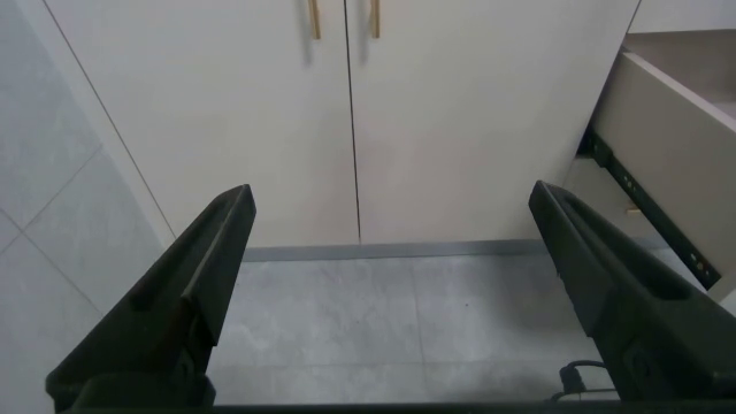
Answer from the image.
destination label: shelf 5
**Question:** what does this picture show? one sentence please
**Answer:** a gripper's two dark jaws are open in front of a pale cabinet with two closed doors, with an open drawer on the right and a grey tiled floor below.

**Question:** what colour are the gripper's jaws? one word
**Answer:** black

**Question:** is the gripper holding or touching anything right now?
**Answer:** no, its jaws are open and there's nothing between them.

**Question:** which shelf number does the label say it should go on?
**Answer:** it should go on shelf 5.

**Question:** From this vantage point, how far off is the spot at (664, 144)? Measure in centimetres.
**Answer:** 52.3

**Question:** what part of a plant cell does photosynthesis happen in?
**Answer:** the chloroplasts

